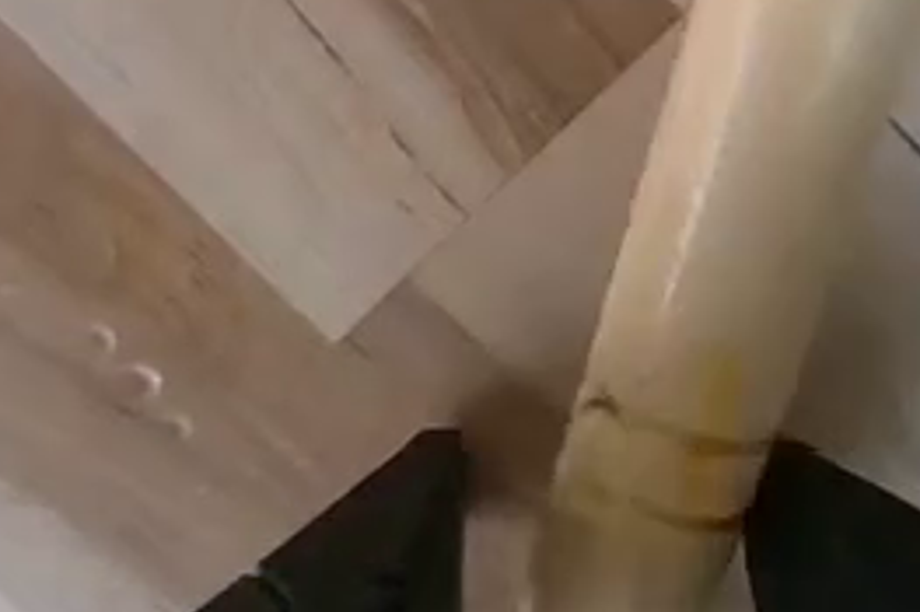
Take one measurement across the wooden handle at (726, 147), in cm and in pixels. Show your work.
Real size ≈ 1.5 cm
Opposite edges: (659, 127), (846, 183)
Apparent size = √((846 − 659)² + (183 − 127)²) = 195 px
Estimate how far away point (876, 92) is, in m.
0.085
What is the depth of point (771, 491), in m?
0.102
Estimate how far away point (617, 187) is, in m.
0.108
